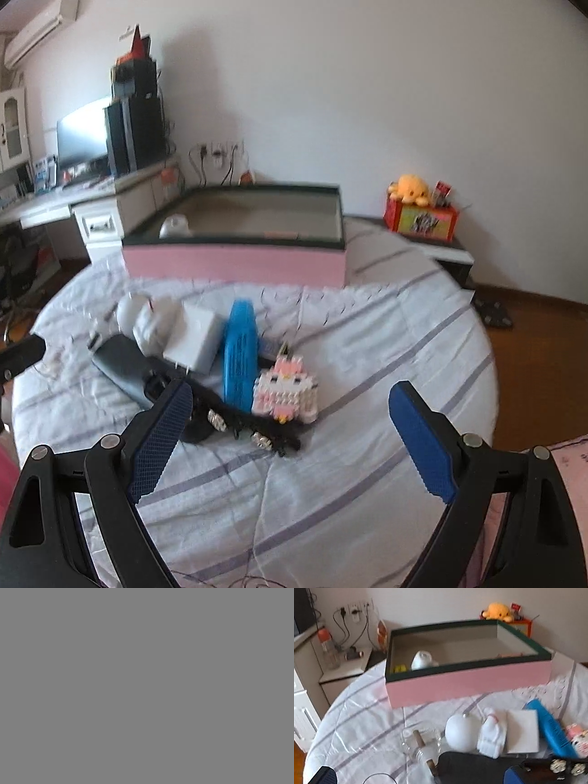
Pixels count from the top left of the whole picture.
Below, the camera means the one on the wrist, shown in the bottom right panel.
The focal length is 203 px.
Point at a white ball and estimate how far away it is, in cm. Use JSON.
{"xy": [461, 731], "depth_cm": 20.2}
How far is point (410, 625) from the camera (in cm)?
129.6
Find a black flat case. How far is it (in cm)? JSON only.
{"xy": [476, 773], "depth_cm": 18.9}
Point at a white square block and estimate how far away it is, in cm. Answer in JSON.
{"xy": [523, 731], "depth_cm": 19.9}
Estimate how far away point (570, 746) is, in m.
0.181
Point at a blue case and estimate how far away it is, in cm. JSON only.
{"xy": [553, 731], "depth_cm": 19.6}
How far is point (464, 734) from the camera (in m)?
0.202
